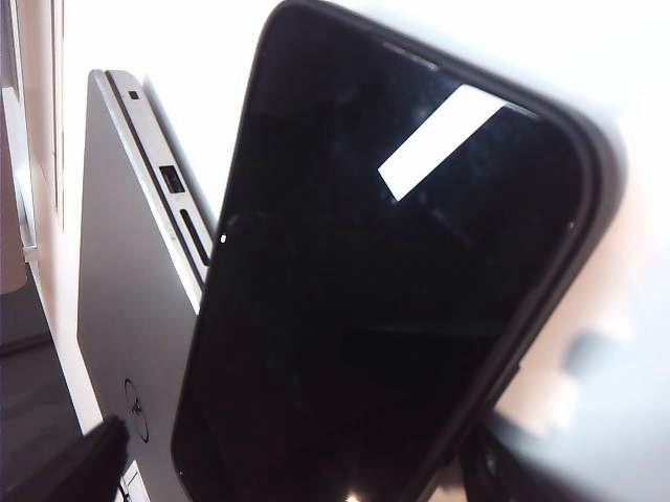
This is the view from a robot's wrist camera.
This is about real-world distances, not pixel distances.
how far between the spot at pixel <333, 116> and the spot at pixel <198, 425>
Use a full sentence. The straight-line distance between the spot at pixel <333, 116> and the spot at pixel <198, 425> is 12.6 cm.
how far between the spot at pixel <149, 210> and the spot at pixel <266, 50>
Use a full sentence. The straight-line distance between the spot at pixel <149, 210> and the spot at pixel <266, 50> is 9.3 cm.
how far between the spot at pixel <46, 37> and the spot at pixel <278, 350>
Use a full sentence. The straight-line distance between the spot at pixel <46, 37> and the spot at pixel <278, 350> is 32.1 cm.
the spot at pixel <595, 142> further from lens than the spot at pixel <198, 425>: no
